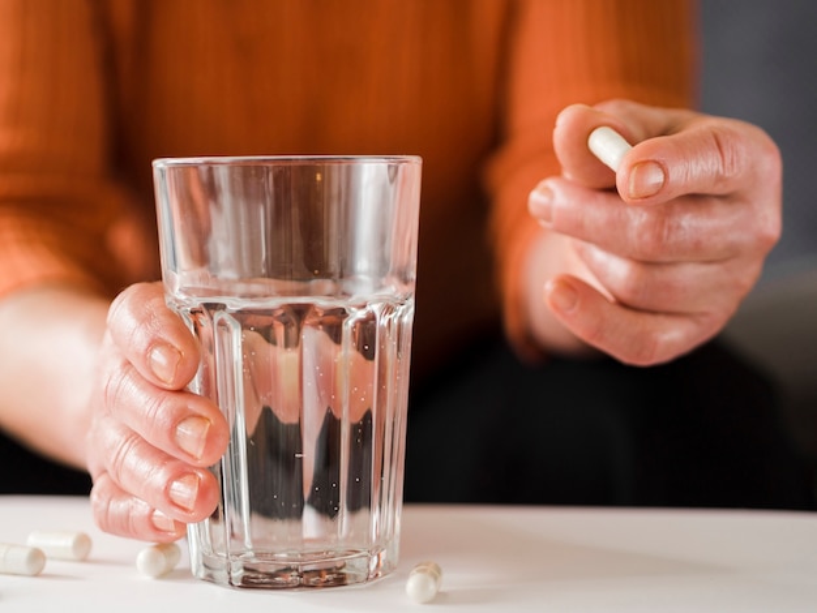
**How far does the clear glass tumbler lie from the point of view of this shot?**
21.8 inches

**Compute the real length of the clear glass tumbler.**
5.4 inches

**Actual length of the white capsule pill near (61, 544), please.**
0.8 inches

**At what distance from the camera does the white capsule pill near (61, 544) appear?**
22.8 inches

